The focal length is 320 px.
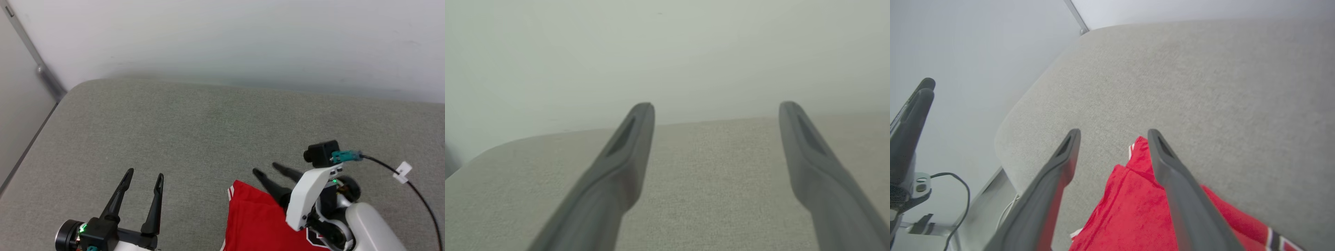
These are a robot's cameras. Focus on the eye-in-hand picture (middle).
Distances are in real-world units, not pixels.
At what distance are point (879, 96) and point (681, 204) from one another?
0.598 metres

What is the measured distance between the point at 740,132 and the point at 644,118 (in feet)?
1.319

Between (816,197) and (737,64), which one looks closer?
(816,197)

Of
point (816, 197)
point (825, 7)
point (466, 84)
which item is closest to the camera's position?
point (816, 197)

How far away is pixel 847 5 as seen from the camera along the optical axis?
59.1cm

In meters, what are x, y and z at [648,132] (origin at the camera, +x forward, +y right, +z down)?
(0.098, -0.005, 0.002)

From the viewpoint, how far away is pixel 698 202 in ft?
1.155

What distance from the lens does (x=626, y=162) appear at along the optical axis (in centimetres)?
8.5

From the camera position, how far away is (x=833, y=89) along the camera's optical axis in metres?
0.679

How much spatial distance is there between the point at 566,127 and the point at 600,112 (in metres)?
0.095

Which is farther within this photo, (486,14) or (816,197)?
(486,14)

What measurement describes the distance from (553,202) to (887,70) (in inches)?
27.84

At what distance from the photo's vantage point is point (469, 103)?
822mm

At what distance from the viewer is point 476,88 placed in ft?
2.616

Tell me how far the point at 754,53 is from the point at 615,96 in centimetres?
33.1

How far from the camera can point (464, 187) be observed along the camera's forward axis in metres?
0.477

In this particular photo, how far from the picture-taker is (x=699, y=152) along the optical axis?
44.4 centimetres

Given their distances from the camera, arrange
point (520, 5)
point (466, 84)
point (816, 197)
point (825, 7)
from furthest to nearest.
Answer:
point (466, 84) > point (520, 5) > point (825, 7) > point (816, 197)

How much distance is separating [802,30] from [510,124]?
714mm

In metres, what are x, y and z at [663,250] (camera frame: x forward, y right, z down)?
(0.307, -0.002, 0.113)

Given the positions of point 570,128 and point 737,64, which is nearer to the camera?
point 737,64

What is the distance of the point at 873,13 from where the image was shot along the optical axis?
59.1cm

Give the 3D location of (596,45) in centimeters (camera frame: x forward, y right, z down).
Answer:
(70.7, -15.1, -17.4)
